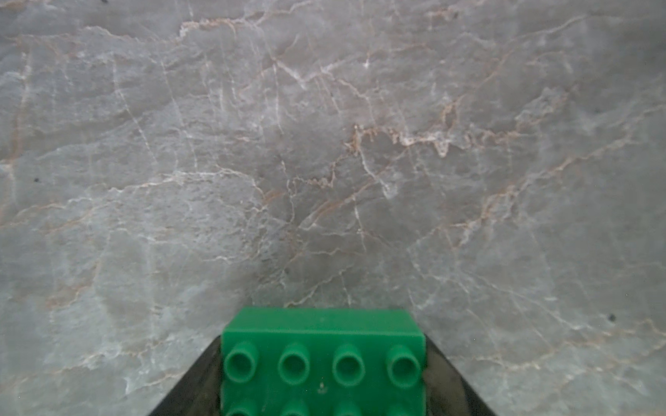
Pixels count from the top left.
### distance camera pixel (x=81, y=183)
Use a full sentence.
By my estimate, pixel (x=81, y=183) is 99mm from the camera.

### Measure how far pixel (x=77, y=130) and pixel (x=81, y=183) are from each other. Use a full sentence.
A straight line from pixel (x=77, y=130) to pixel (x=81, y=183) would be 20mm long.

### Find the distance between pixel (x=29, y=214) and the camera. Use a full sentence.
In this image, the depth of pixel (x=29, y=214) is roughly 99mm.

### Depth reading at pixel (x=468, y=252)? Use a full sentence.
From the lens, pixel (x=468, y=252) is about 101mm away.

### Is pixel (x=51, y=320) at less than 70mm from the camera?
Nope

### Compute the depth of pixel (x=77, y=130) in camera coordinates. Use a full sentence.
Looking through the camera, pixel (x=77, y=130) is about 99mm away.

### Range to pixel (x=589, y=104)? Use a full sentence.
Pixel (x=589, y=104) appears at a camera distance of 101mm.

